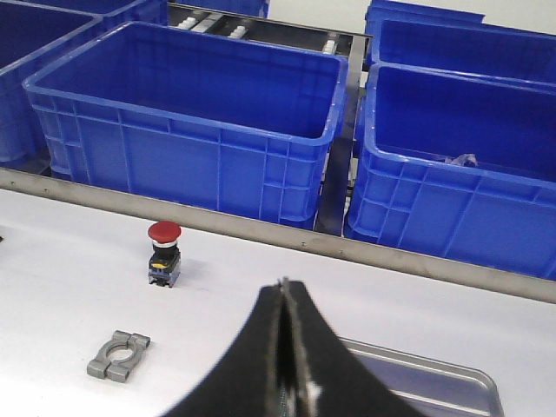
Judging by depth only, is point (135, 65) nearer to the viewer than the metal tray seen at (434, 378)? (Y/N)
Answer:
N.
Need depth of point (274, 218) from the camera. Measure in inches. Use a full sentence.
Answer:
Point (274, 218) sits 24.7 inches from the camera.
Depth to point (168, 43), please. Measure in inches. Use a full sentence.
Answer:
Seen from the camera, point (168, 43) lies at a depth of 32.0 inches.
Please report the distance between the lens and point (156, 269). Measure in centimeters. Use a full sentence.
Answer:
Point (156, 269) sits 51.7 centimeters from the camera.
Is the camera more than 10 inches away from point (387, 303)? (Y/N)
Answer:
Y.
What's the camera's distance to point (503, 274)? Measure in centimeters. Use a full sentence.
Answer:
The distance from the camera to point (503, 274) is 58.3 centimeters.
